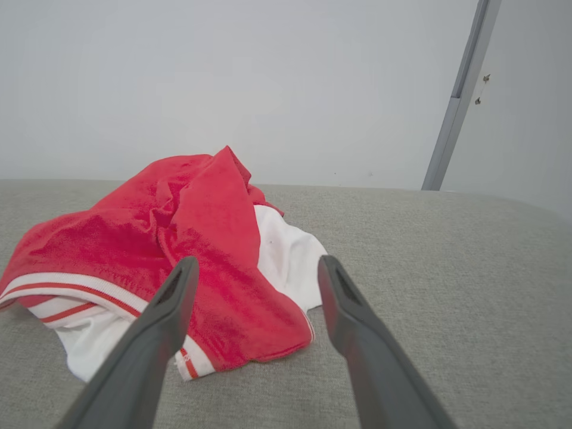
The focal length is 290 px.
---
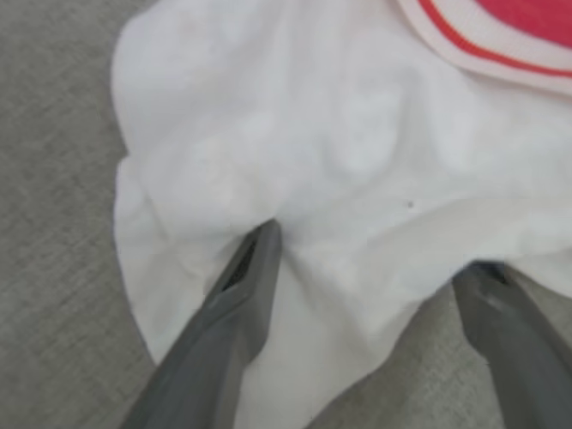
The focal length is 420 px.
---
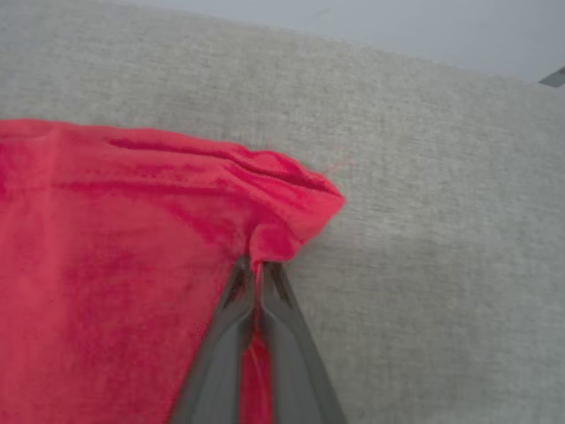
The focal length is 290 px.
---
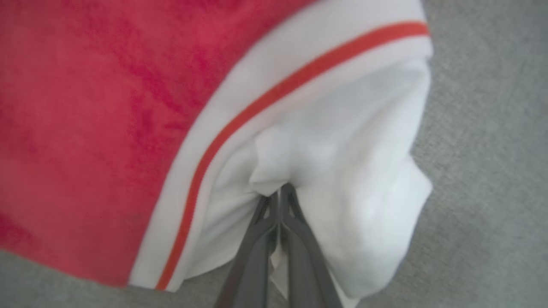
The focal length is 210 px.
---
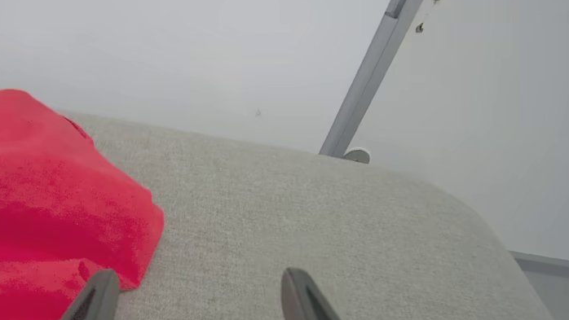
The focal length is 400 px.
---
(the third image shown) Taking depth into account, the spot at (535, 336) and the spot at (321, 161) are 13.4 centimetres apart.
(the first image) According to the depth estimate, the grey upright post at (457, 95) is 53.9 centimetres from the camera.
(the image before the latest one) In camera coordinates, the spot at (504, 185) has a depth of 8.5 centimetres.
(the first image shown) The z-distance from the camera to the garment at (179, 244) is 18.6 centimetres.
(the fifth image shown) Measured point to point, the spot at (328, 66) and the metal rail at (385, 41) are 7.4 centimetres apart.
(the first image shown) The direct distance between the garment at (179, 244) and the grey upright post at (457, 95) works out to 55.3 centimetres.
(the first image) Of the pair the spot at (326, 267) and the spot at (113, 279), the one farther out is the spot at (113, 279).
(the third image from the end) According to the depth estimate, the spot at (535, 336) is 15.0 centimetres from the camera.
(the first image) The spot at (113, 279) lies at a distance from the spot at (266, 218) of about 11.3 centimetres.
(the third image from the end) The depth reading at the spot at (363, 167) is 15.2 centimetres.
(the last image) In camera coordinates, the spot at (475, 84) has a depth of 62.1 centimetres.
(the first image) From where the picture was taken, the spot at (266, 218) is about 22.6 centimetres away.
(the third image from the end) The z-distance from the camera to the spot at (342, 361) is 12.7 centimetres.
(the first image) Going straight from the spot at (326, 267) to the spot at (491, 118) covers 60.2 centimetres.
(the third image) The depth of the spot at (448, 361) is 13.7 centimetres.
